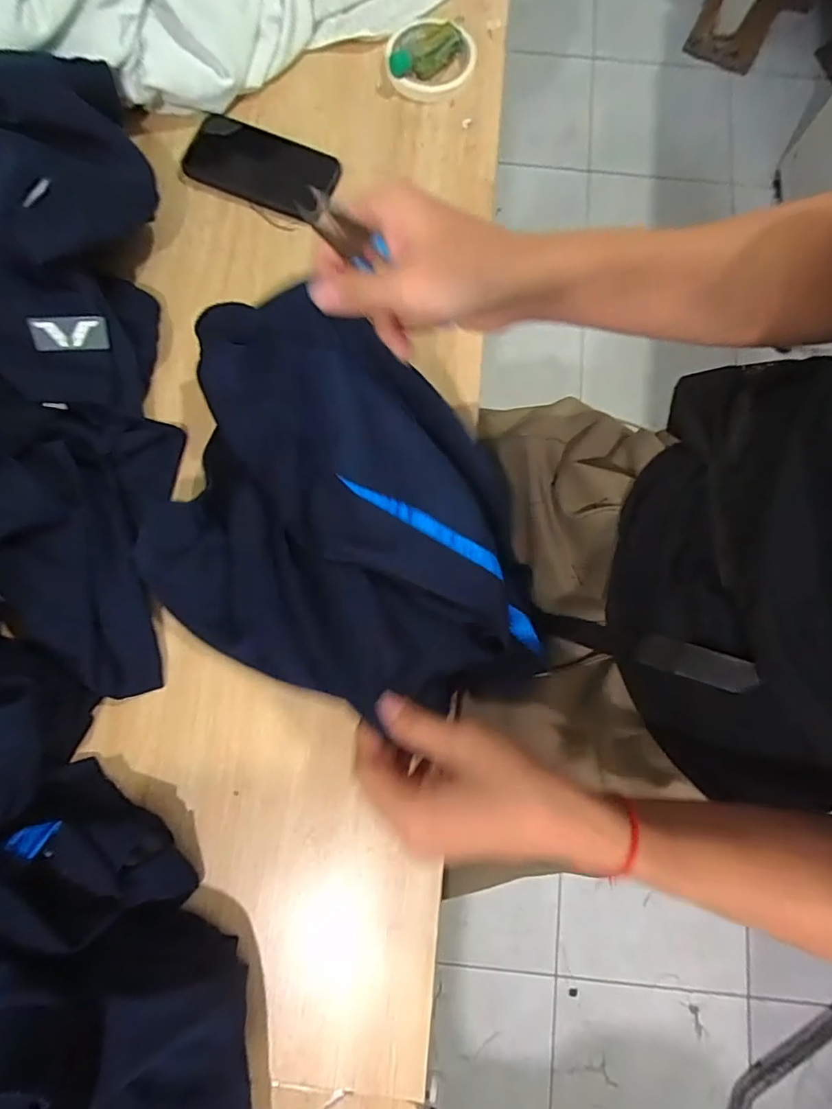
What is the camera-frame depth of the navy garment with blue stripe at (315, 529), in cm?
39.2
